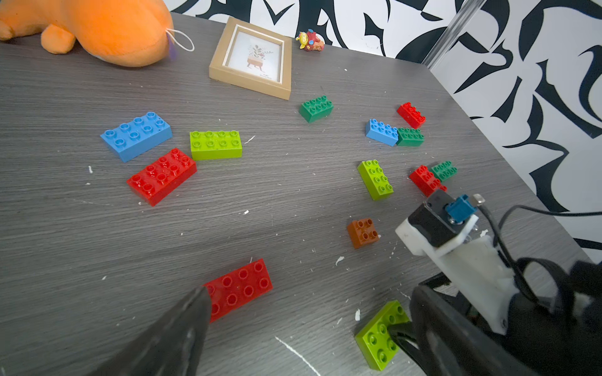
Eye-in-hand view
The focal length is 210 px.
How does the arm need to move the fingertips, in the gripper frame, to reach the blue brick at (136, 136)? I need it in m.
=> Should be 0.203 m left, 0.019 m up and 0.184 m forward.
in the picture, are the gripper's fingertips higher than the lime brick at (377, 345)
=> Yes.
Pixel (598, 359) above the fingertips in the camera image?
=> No.
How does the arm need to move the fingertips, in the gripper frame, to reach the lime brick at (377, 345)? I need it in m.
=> Should be 0.074 m right, 0.156 m down and 0.061 m forward.
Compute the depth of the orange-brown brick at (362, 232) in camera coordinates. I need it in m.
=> It's 0.284 m away.
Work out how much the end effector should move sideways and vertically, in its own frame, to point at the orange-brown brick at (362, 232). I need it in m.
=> The in-plane displacement from the gripper axis to the orange-brown brick at (362, 232) amounts to 0.076 m right and 0.099 m down.
